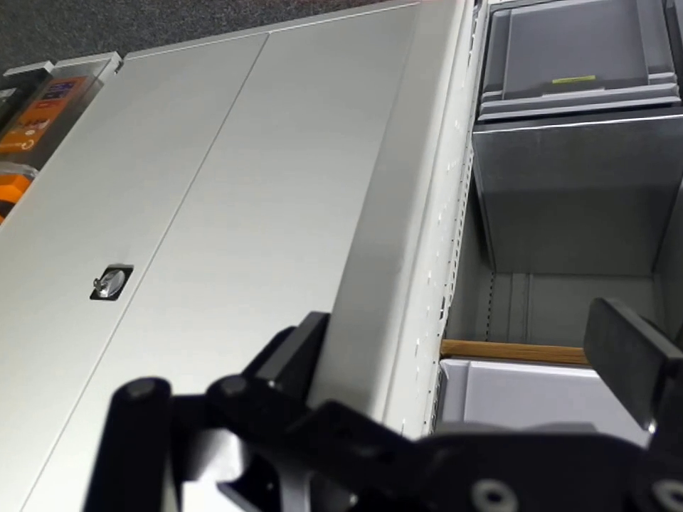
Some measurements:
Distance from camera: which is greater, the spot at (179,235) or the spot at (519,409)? spot at (179,235)
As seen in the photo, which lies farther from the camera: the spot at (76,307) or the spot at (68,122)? spot at (68,122)
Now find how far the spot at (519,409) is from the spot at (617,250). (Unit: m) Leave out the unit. 0.82
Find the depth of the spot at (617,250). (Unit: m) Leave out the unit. 1.29
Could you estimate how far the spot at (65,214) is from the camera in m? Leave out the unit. 1.40
